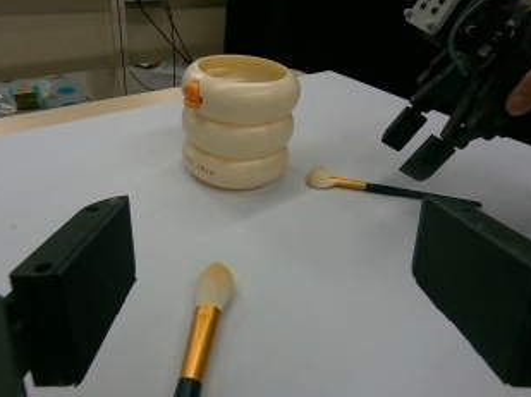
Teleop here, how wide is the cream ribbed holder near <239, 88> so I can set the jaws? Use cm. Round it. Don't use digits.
Ten centimetres.

